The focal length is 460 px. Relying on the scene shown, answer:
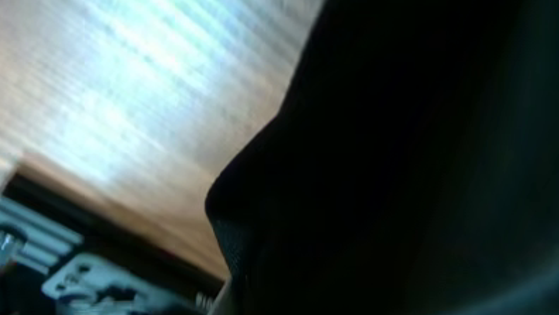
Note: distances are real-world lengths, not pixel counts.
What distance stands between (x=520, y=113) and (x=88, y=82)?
0.592ft

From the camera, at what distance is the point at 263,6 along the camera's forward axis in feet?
0.543

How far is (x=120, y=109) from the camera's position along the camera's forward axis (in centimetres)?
21.1

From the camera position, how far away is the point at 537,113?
17.9cm

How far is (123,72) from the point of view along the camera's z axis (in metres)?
0.195

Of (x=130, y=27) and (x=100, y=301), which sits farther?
(x=100, y=301)

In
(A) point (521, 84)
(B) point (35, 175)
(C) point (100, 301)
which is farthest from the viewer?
(C) point (100, 301)

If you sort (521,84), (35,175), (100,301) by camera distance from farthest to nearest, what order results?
1. (100,301)
2. (35,175)
3. (521,84)

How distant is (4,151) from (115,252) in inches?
3.21

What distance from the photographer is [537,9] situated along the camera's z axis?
0.153 meters

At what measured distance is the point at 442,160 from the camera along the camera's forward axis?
0.628 ft

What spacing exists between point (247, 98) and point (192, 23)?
41 mm

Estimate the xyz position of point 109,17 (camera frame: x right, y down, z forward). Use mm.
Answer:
(-67, -55, 176)

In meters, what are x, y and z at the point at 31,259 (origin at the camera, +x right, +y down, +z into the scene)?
(-0.151, 0.062, 0.276)

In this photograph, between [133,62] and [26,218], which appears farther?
[26,218]

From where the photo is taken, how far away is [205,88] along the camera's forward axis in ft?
0.645

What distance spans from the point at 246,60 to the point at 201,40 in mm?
20

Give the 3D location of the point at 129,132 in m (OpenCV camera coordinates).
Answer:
(-0.074, -0.013, 0.222)

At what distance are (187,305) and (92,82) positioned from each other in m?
0.153

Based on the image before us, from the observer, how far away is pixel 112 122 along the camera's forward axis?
218 millimetres

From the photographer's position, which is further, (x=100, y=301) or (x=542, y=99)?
(x=100, y=301)

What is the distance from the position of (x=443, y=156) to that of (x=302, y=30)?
0.078 m

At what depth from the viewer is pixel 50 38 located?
0.608 ft
